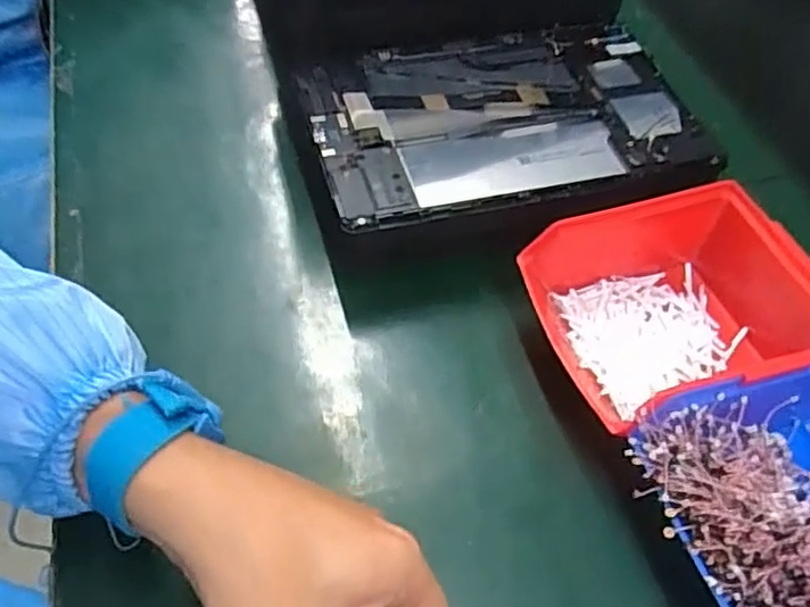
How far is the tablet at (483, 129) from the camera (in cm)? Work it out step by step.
Endpoints: (315, 156), (689, 110)
Real size ≈ 23.6 cm
Size in the image = √((689 − 315)² + (156 − 110)²) = 377 px
Focal length ≈ 690 px
Depth = focal length × real size ÷ size in the image = 690 × 23.6 ÷ 377 = 43.2 cm
